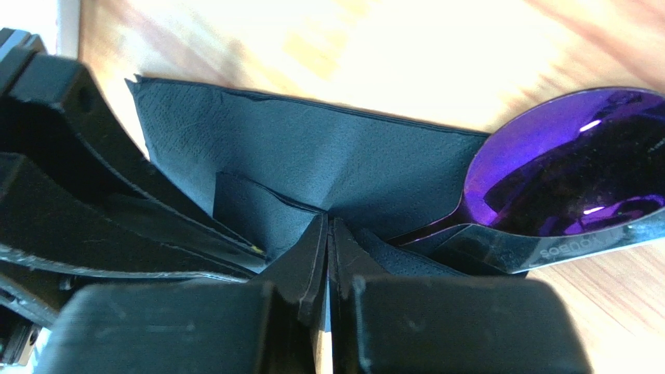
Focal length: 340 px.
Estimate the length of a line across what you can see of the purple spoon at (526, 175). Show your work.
Actual span: about 3.9 cm
Opposite edges: (523, 113), (530, 236)
Span in pixels = sqrt((530 - 523)^2 + (236 - 113)^2) = 123 px
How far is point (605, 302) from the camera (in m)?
0.108
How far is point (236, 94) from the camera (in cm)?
14.8
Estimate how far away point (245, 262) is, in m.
0.167
